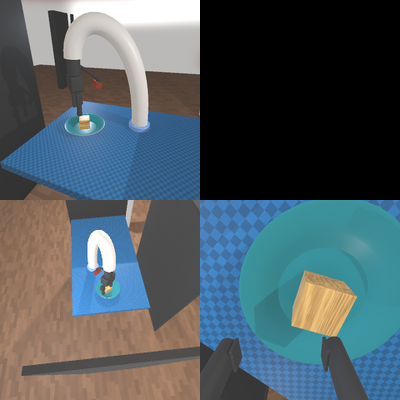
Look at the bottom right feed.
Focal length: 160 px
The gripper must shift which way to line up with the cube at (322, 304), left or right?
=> right
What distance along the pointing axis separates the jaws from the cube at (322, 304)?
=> 2.1 centimeters
